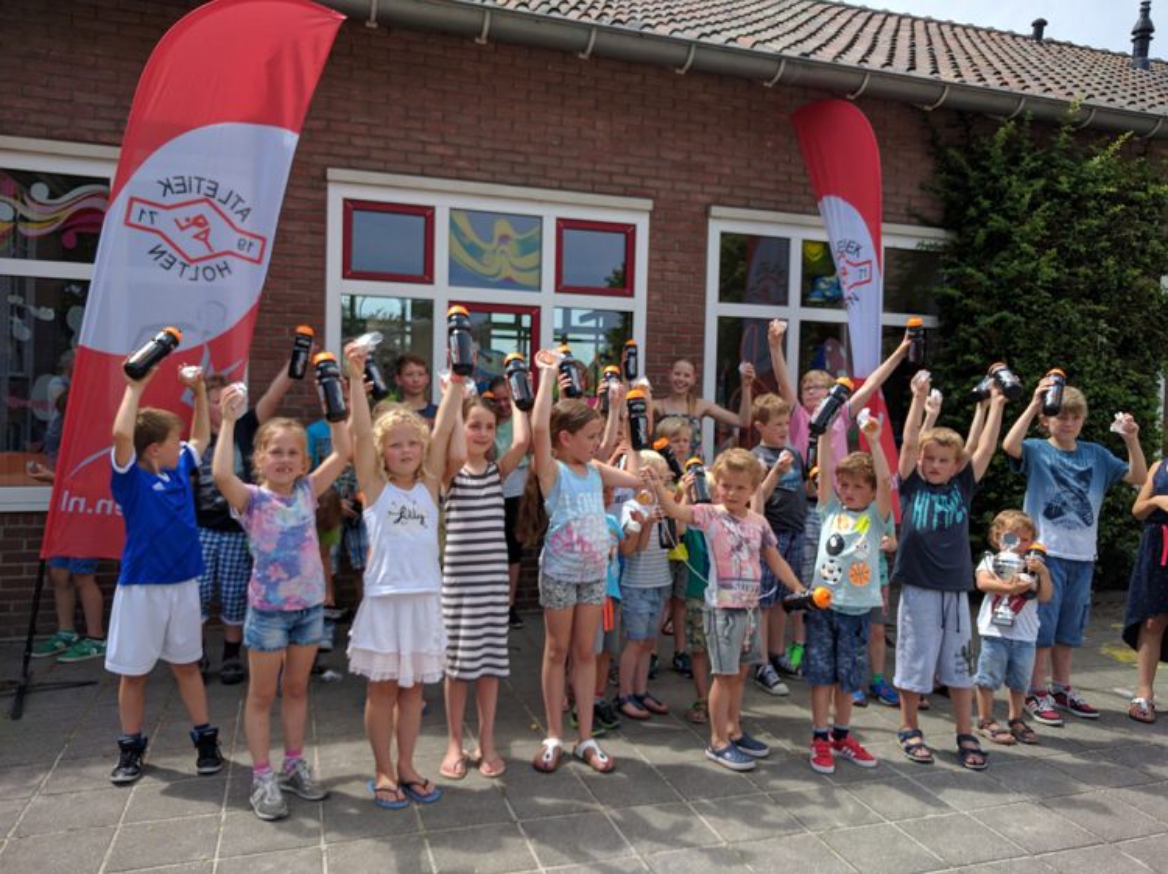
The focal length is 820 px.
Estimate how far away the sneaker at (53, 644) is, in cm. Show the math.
Opposite edges: (33, 656), (77, 633)
Physical size across the view: about 31.7 cm
Size in pixels = sqrt((77 - 33)^2 + (656 - 633)^2) = 50 px
Depth = focal length * physical size / size in pixels = 820 * 31.7 / 50 = 519.9 cm
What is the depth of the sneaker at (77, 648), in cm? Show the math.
Opposite edges: (55, 657), (105, 649)
Physical size across the view: about 32.0 cm
Size in pixels = sqrt((105 - 55)^2 + (657 - 649)^2) = 51 px
Depth = focal length * physical size / size in pixels = 820 * 32.0 / 51 = 514.5 cm
